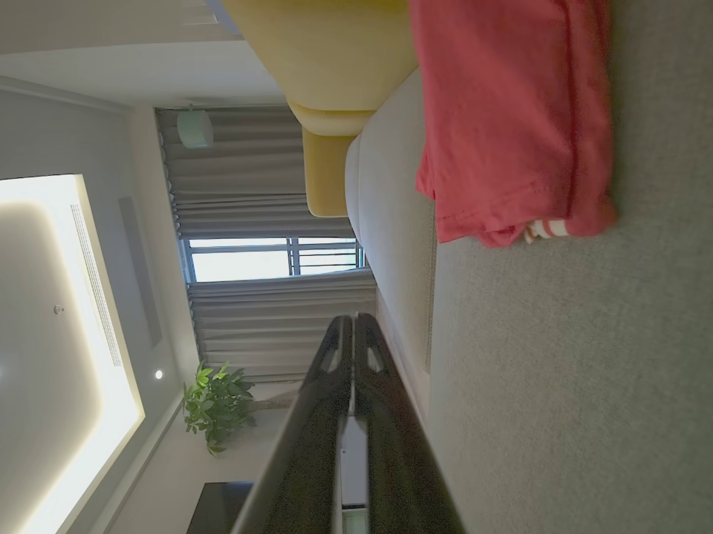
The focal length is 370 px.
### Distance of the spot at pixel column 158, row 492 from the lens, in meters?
I'd say 2.790 meters.

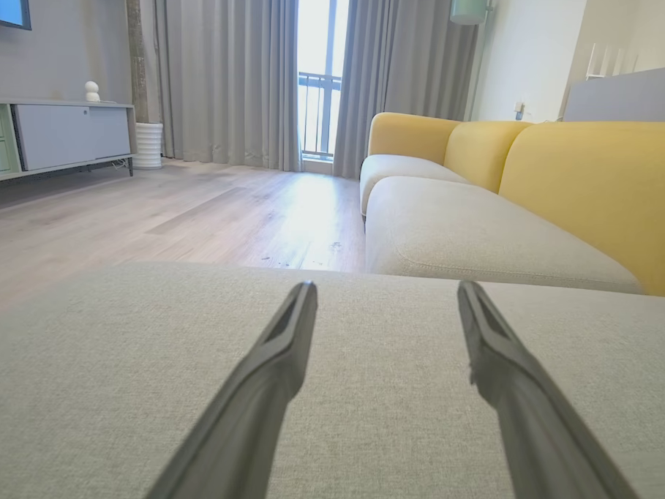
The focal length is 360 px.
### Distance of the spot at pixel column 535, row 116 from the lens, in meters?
I'd say 1.953 meters.

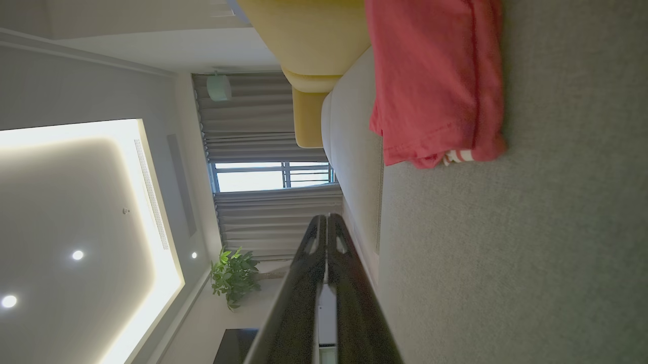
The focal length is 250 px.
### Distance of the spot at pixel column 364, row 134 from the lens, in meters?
I'd say 0.624 meters.

